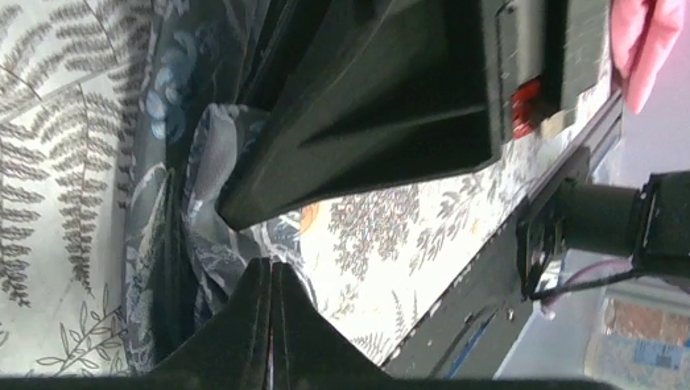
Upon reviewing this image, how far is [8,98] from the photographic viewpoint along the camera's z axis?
126 millimetres

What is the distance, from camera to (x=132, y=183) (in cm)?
15.8

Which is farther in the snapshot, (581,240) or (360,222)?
(581,240)

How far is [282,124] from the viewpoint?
144 mm

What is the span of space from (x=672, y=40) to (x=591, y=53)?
2.009 ft

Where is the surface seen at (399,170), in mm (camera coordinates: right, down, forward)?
(15, -7, 167)

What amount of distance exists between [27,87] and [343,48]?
7.6 centimetres

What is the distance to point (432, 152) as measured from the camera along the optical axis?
0.166 metres

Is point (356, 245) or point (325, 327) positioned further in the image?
point (356, 245)

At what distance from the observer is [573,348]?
72.8 cm

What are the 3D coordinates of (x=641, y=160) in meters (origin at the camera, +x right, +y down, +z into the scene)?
(0.394, -0.047, 0.803)

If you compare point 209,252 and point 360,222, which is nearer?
point 209,252

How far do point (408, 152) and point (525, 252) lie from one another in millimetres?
335

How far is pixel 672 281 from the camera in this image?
47.7cm

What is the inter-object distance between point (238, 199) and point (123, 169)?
3.4 centimetres

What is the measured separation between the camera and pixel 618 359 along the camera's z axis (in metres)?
0.795

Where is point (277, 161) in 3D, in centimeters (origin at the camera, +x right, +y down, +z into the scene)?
(-1.8, -0.9, 15.0)

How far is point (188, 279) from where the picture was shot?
0.561ft

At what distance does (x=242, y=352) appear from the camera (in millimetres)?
83

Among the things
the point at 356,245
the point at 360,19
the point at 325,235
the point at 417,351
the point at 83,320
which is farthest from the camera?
the point at 417,351

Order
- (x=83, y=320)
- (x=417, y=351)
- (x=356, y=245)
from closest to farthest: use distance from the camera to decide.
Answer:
(x=83, y=320)
(x=356, y=245)
(x=417, y=351)

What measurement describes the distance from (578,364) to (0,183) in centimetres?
78.8

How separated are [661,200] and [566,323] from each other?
250mm
